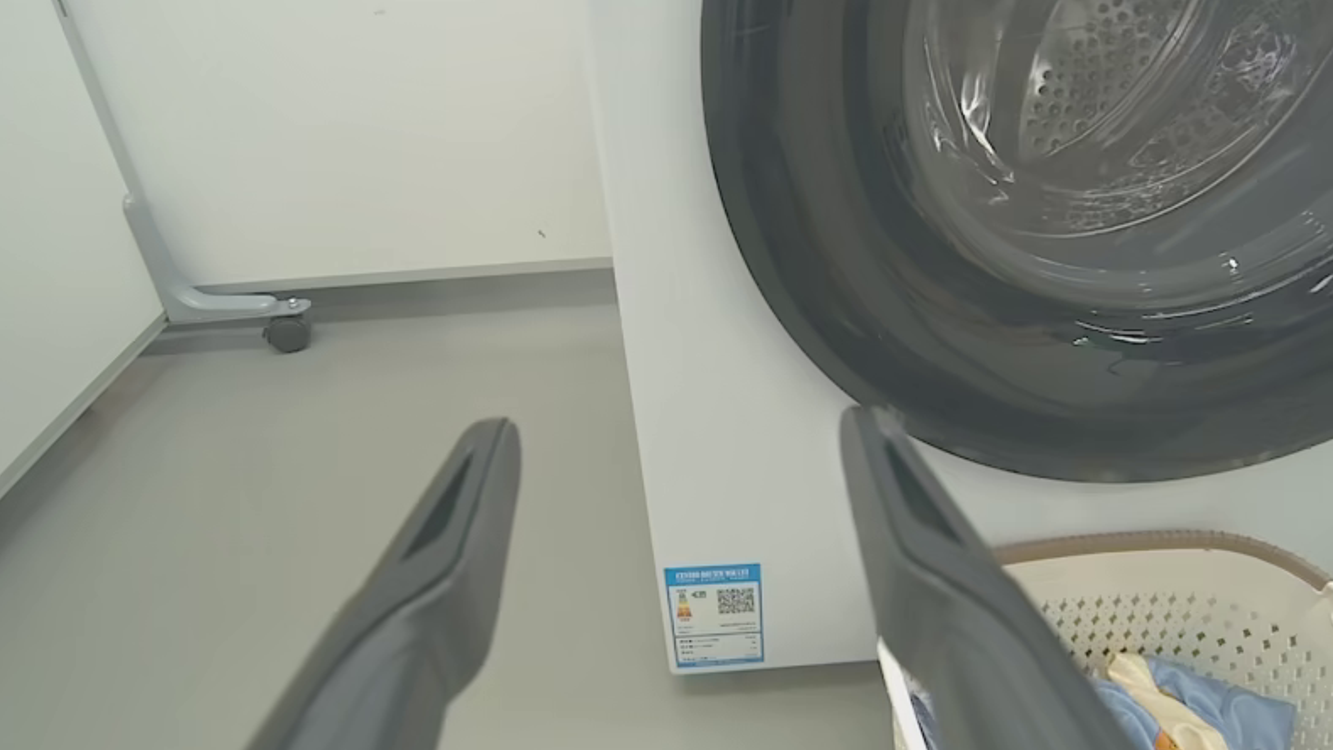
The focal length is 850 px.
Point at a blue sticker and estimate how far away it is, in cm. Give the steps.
Pixel: (710, 593)
Edge pixels: (671, 619), (762, 613)
Span in the image = sqrt((762 - 671)^2 + (619 - 613)^2) = 91 px
Real span: about 6.2 cm
Depth = focal length * real span / span in the image = 850 * 6.2 / 91 = 57.9 cm
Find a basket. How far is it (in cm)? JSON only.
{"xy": [1198, 598], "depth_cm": 54.3}
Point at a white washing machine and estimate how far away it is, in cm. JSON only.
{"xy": [1161, 16], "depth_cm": 44.6}
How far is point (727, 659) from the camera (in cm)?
59.3
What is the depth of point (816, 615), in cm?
57.4
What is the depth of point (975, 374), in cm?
45.2
